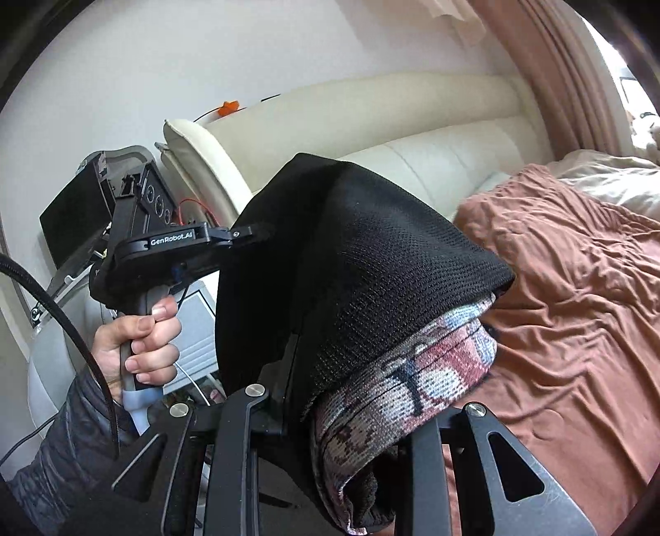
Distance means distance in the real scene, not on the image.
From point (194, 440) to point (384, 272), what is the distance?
0.302ft

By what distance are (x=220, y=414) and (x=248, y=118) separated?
2.473 feet

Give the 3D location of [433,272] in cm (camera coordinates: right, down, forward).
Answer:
(4.0, -0.3, 9.2)

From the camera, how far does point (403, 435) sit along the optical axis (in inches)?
2.68

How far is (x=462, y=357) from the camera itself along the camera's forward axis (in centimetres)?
7.6

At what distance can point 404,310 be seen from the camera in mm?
87

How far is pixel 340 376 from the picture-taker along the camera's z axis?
85 millimetres

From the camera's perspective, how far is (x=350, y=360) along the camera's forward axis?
8.6 cm

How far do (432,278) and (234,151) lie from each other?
661mm

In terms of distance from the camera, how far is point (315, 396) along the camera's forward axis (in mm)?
89

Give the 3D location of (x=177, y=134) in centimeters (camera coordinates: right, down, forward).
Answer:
(-36.8, -36.3, 50.0)

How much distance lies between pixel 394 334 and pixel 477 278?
0.130ft

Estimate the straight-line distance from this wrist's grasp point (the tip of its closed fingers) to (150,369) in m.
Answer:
0.145

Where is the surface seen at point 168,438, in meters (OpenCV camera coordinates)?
(-0.051, 0.051, 0.062)

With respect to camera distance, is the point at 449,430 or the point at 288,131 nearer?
the point at 449,430

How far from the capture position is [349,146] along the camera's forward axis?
755 mm

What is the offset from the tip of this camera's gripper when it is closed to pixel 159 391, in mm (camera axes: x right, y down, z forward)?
(-139, 56, 42)

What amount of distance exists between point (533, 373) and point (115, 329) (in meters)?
0.372

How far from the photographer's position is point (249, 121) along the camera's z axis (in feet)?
2.016

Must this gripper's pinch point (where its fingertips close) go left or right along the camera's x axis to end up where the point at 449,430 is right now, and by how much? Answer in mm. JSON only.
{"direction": "right", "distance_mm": 41}

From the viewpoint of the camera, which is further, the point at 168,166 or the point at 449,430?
the point at 168,166

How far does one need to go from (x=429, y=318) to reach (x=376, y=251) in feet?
0.119

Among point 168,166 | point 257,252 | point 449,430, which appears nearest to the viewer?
point 449,430

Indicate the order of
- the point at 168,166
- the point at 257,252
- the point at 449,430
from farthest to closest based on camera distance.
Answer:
the point at 168,166 → the point at 257,252 → the point at 449,430

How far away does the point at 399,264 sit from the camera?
0.321 feet

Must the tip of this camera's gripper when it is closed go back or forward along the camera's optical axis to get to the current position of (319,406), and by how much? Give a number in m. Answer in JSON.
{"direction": "back", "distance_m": 0.040}
